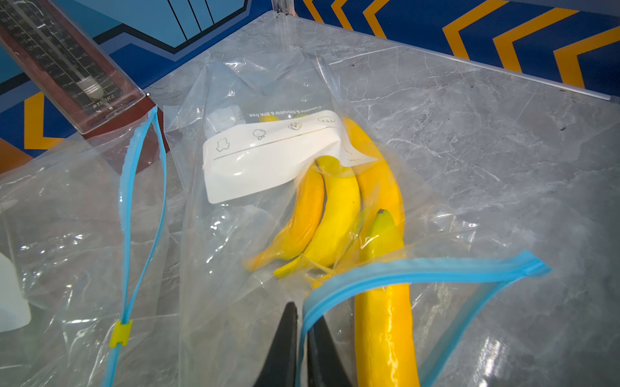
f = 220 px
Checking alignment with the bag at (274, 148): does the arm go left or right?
I'd say left.
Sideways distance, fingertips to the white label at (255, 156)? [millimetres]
Best guess: 45 mm to the left.
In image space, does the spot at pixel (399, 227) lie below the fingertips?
No.
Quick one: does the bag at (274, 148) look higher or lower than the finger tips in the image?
The bag at (274, 148) is higher in the image.
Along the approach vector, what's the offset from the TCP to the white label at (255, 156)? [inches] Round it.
Looks like 5 in.
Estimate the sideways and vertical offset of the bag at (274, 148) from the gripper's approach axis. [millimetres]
You'd move 27 mm to the left and 30 mm up.
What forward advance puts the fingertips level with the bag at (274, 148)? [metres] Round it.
0.13 m.
